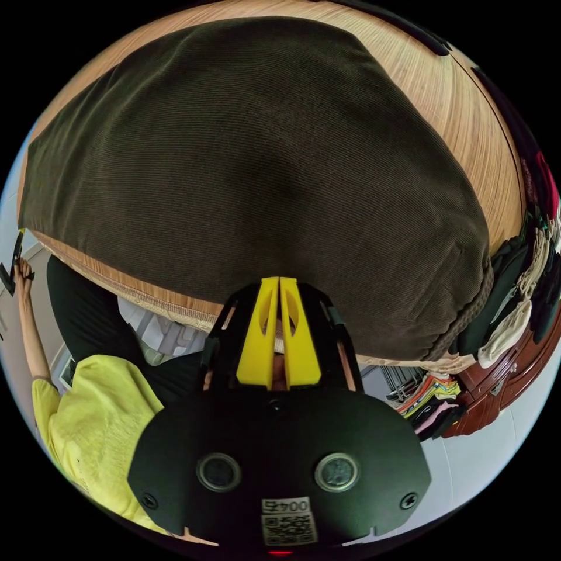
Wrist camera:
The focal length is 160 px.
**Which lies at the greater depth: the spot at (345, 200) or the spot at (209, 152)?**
spot at (345, 200)

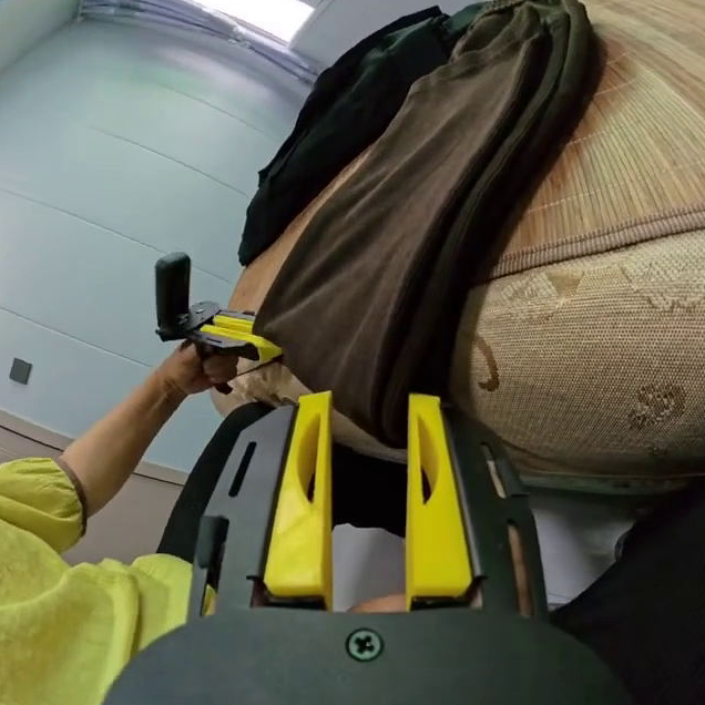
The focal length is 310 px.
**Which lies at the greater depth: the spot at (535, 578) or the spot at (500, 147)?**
spot at (500, 147)

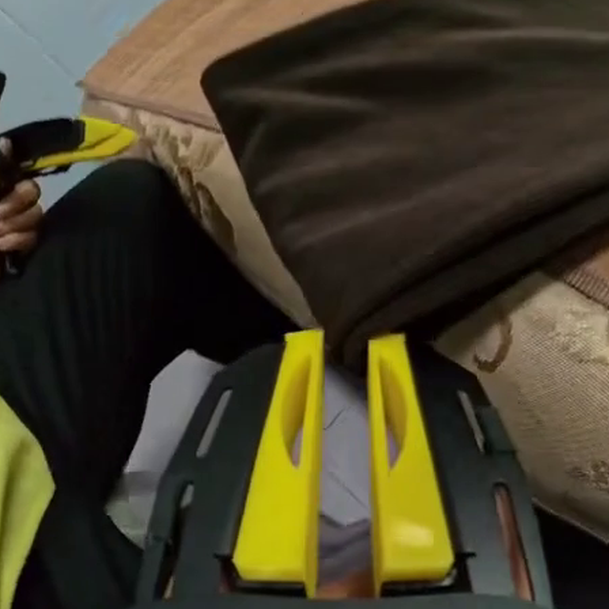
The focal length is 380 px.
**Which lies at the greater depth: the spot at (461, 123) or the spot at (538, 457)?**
spot at (461, 123)

